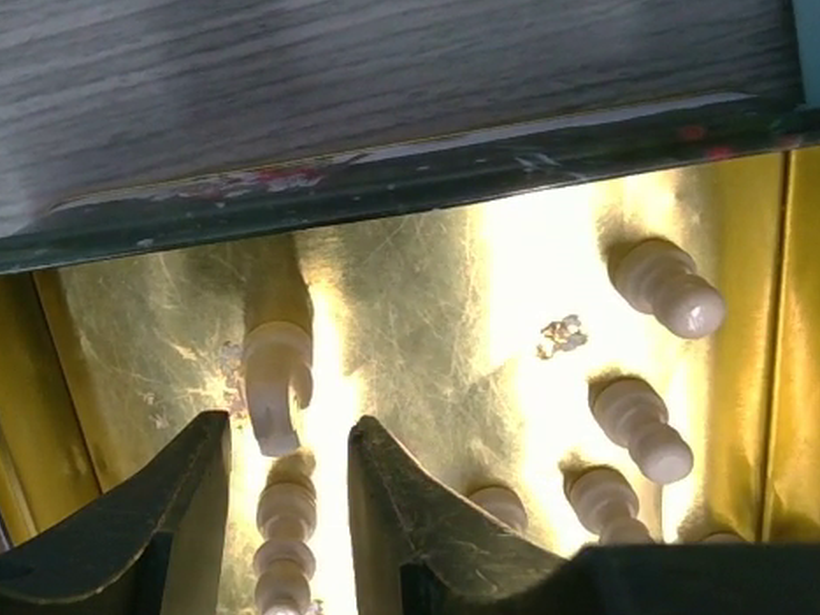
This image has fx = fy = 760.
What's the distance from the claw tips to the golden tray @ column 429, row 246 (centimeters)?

The fingertips are 5.6cm from the golden tray.

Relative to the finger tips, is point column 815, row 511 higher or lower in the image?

Point column 815, row 511 is lower in the image.

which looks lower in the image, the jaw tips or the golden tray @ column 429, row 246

In the image, the jaw tips appear lower than the golden tray @ column 429, row 246.

